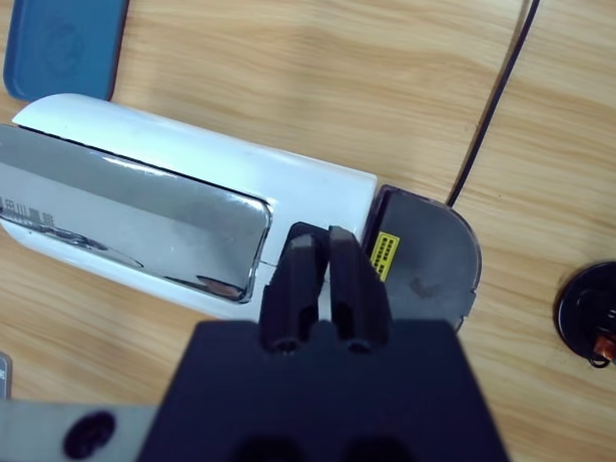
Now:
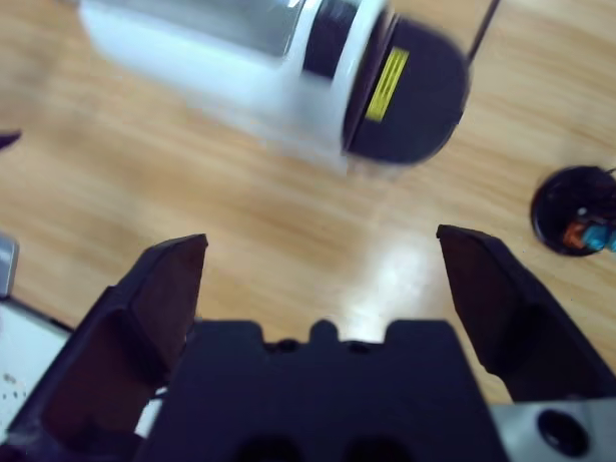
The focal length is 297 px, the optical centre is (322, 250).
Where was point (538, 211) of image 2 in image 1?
[562, 315]
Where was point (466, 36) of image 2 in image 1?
[463, 125]
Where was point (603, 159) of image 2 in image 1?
out of view
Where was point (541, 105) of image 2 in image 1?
[557, 196]
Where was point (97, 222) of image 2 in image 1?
[83, 339]
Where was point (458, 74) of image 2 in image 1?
[457, 258]
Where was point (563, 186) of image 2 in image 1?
[590, 288]
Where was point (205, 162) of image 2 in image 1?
hidden
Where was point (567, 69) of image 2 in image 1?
[586, 152]
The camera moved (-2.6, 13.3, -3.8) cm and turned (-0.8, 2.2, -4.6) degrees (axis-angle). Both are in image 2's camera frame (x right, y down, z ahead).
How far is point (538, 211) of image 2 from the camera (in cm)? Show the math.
Match in image 1: (562, 315)
Lens distortion: small
Corrected for the turn = (562, 315) rotated by (0.8, -2.2, 4.6) degrees = (537, 327)
Disparity in y = 327 - 211 = 116 px
Pixels from centre = 327 - 250 = 77 px
Depth = (focal length * move down - pixels from centre * move ahead) / disparity = (297 * 13.3 - 77 * (-3.8)) / 116 = (3950.1 - (-292.6)) / 116 = 4242.7 / 116 = 36.6 cm
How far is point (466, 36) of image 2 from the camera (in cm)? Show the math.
Match in image 1: (463, 125)
Lens distortion: small
Corrected for the turn = (463, 125) rotated by (0.8, -2.2, 4.6) degrees = (460, 134)
Disparity in y = 134 - 36 = 98 px
Pixels from centre = 134 - 250 = -116 px
Depth = (focal length * move down - pixels from centre * move ahead) / disparity = (297 * 13.3 - (-116) * (-3.8)) / 98 = (3950.1 - 440.8) / 98 = 3509.3 / 98 = 35.8 cm
